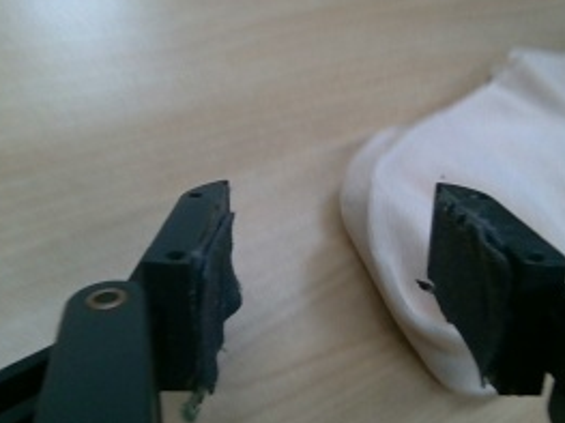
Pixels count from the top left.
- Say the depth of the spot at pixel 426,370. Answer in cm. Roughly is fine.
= 12
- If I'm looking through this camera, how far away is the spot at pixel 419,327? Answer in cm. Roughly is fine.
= 11
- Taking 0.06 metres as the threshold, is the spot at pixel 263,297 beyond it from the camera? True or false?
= True.
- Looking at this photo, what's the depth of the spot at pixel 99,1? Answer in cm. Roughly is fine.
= 17
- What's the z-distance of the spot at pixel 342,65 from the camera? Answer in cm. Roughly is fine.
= 19
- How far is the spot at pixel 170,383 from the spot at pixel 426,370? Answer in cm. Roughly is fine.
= 8
